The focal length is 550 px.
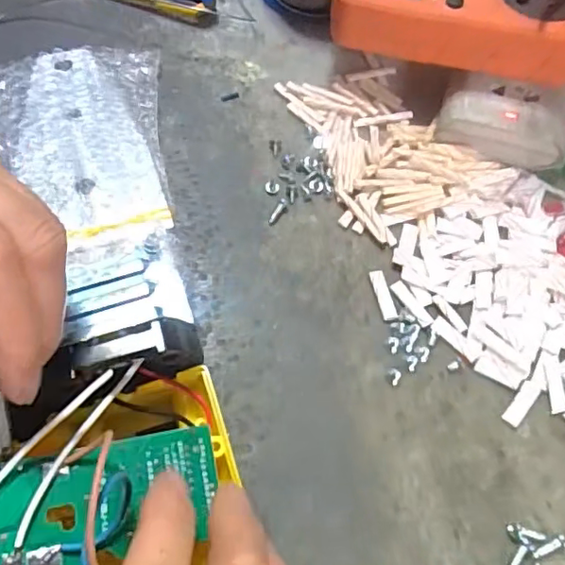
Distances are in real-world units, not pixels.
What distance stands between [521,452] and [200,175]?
186mm

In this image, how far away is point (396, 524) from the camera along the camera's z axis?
224 millimetres

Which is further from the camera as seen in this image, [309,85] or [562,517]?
[309,85]

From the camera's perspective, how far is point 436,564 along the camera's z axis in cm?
22.1

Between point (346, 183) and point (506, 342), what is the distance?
0.334 ft

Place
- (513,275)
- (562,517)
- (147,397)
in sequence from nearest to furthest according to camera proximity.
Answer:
(147,397) < (562,517) < (513,275)

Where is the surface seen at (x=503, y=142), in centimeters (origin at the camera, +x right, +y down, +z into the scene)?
(11.2, -7.2, 27.9)

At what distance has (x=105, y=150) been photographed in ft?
0.800

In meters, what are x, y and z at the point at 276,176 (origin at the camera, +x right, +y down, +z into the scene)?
(-0.003, -0.055, 0.276)

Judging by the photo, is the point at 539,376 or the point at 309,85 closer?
the point at 539,376

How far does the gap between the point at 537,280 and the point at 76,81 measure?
0.798ft

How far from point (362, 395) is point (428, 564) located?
0.062m

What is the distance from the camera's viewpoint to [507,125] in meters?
0.272

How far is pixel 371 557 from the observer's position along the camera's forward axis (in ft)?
0.719

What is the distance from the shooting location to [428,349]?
248mm

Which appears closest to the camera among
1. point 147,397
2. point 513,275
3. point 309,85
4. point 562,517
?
point 147,397

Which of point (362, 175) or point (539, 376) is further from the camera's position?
point (362, 175)

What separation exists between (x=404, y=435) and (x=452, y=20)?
7.52 inches

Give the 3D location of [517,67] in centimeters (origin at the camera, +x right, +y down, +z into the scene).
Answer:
(11.8, -10.9, 27.1)

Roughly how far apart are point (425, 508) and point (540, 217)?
5.81 inches

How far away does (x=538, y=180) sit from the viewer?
0.288 metres

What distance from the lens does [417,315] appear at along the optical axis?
0.254 metres

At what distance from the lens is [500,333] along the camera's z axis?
0.253 meters
